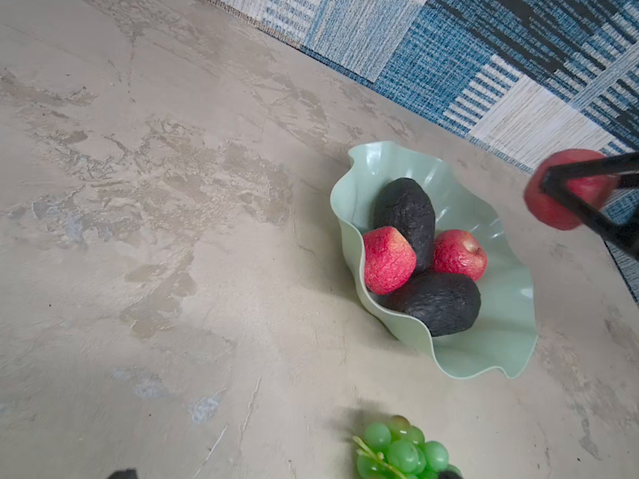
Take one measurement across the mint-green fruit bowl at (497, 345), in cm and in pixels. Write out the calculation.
Physical size: about 21.5 cm
Edge pixels: (345, 175), (529, 357)
Apparent size = sqrt((529 - 345)^2 + (357 - 175)^2) = 259 px
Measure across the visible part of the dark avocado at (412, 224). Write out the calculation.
Physical size: about 7.1 cm
Edge pixels: (381, 190), (433, 246)
Apparent size = sqrt((433 - 381)^2 + (246 - 190)^2) = 76 px
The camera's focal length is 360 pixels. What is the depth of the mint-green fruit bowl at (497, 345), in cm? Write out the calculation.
Depth = focal length * physical size / apparent size = 360 * 21.5 / 259 = 29.9 cm
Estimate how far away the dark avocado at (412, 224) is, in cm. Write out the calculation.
Depth = focal length * physical size / apparent size = 360 * 7.1 / 76 = 33.6 cm
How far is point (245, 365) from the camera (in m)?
0.260
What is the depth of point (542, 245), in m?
0.570
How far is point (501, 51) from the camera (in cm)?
54.8
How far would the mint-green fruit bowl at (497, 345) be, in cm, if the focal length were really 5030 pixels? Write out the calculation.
Depth = focal length * physical size / apparent size = 5030 * 21.5 / 259 = 417.5 cm
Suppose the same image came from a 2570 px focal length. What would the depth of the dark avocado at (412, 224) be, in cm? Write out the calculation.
Depth = focal length * physical size / apparent size = 2570 * 7.1 / 76 = 240.1 cm
